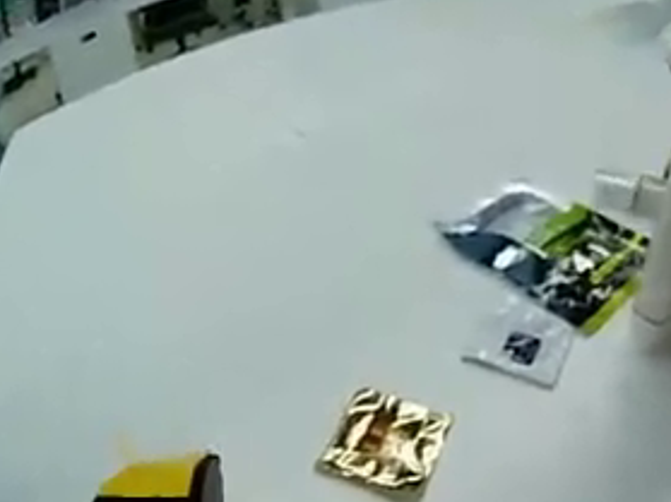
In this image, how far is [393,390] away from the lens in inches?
12.19

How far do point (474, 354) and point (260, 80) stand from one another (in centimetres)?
60.9

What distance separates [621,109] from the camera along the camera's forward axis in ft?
1.759

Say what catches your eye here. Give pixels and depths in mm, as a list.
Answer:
- gold sachet (388, 438): 282 mm

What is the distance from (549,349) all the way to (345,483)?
0.155m

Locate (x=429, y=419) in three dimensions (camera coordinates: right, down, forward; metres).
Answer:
(0.052, 0.100, 0.287)

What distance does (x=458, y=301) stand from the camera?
1.163 feet

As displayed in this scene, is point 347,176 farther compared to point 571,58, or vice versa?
point 571,58

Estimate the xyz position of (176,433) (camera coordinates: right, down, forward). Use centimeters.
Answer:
(-11.3, 11.8, 31.6)

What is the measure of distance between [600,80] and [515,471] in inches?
22.88

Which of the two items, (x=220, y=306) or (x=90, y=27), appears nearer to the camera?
(x=220, y=306)

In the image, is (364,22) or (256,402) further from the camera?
(364,22)

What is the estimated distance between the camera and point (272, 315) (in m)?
0.381

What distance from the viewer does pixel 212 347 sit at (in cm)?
36.8

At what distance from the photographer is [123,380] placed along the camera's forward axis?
0.358 m

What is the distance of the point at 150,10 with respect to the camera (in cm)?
299.6

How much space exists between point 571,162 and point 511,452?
32.3 centimetres

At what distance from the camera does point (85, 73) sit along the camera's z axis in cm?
200.4
